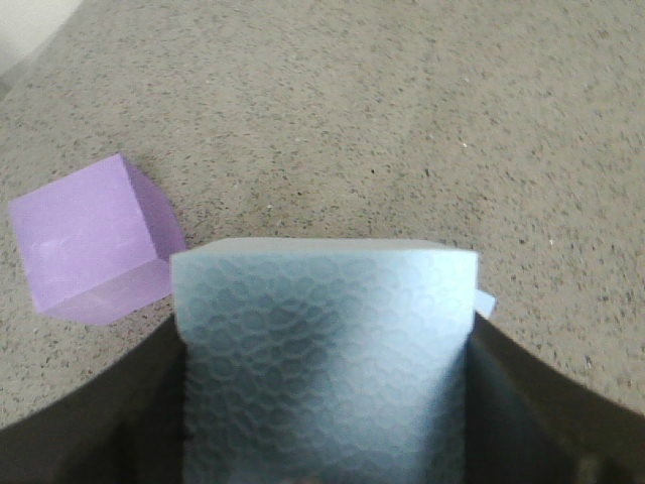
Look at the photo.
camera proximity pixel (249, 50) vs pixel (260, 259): pixel (260, 259)
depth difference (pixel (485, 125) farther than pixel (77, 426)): 9.2 inches
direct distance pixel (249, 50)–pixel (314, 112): 2.6 inches
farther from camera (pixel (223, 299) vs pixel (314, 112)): pixel (314, 112)
